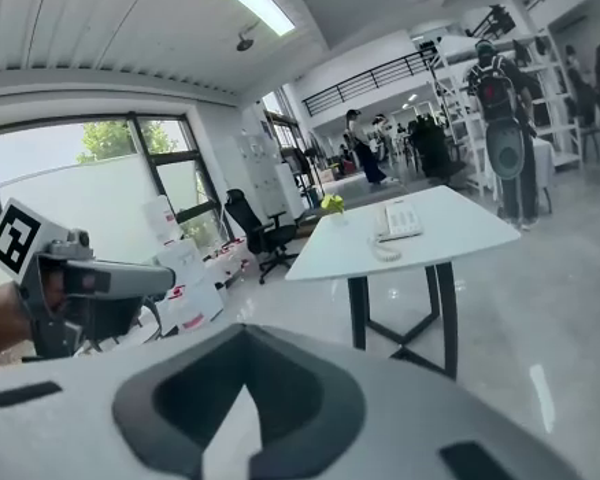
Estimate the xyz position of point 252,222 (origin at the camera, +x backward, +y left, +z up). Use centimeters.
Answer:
(-248.1, 57.5, 20.9)

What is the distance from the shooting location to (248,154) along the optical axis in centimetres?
273.2

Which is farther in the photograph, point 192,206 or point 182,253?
point 192,206

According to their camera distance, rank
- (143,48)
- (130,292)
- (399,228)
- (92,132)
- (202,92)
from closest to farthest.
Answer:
(130,292)
(399,228)
(143,48)
(92,132)
(202,92)

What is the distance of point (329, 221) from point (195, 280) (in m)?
1.387

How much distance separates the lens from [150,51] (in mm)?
1273

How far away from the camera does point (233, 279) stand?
254.8cm

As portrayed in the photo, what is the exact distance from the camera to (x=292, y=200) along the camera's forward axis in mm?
3663

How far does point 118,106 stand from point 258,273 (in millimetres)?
2712

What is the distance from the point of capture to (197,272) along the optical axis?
1.821 metres

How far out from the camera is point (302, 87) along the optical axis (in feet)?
15.390

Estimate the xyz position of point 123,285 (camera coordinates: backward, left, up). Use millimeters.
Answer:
(-130, 142, -41)

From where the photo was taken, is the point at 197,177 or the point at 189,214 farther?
the point at 197,177

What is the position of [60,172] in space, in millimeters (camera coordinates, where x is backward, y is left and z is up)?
(-1081, 2234, 636)

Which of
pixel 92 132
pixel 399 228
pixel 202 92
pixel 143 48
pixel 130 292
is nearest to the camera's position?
pixel 130 292

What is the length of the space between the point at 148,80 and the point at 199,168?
1445mm

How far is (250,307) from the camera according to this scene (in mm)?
1971

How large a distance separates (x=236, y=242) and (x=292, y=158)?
9.296ft

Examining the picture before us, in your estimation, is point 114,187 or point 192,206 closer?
point 114,187

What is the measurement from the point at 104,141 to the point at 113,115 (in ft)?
1.221

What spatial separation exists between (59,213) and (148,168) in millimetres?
1155

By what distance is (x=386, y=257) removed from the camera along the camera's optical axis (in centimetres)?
59.8

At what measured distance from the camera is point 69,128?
3.646 ft
